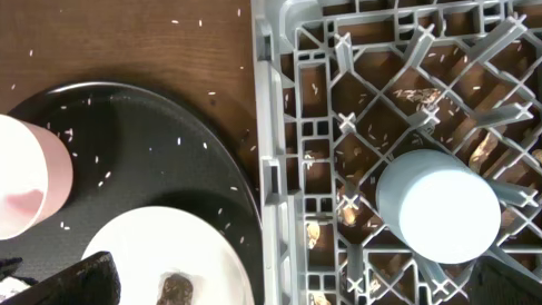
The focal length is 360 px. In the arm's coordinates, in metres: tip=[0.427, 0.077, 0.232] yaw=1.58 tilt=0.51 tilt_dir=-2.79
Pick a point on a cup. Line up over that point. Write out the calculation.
Cup: pixel (8, 161)
Where the gripper would land: (337, 194)
Offset right in the image: about -0.343 m
Offset up in the image: about 0.025 m
Image right, in the arm's axes = (cos(yaw), sin(yaw)) = (cos(1.58), sin(1.58)) = (-0.009, 1.000)
Image up, in the arm's axes = (-sin(yaw), cos(yaw)) = (-1.000, -0.009)
Move = offset right * image right + offset up * image up = -0.343 * (-0.009, 1.000) + 0.025 * (-1.000, -0.009) = (-0.022, -0.343) m
Goal = tip + move = (0.427, 0.077) + (-0.022, -0.343) = (0.405, -0.266) m
Length of the move = sqrt((-0.022)^2 + (-0.343)^2) = 0.344 m
Lined up before moving (within 0.02 m)? 0.344 >= 0.02, so no
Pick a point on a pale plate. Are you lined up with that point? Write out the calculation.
Pale plate: pixel (161, 242)
Where the gripper would land: (337, 194)
Offset right in the image: about -0.170 m
Offset up in the image: about -0.051 m
Image right, in the arm's axes = (cos(yaw), sin(yaw)) = (cos(1.58), sin(1.58)) = (-0.009, 1.000)
Image up, in the arm's axes = (-sin(yaw), cos(yaw)) = (-1.000, -0.009)
Move = offset right * image right + offset up * image up = -0.170 * (-0.009, 1.000) + (-0.051) * (-1.000, -0.009) = (0.053, -0.170) m
Goal = tip + move = (0.427, 0.077) + (0.053, -0.170) = (0.480, -0.093) m
Length of the move = sqrt(0.053^2 + (-0.170)^2) = 0.178 m
Lined up (within 0.02 m)? 0.178 >= 0.02, so no
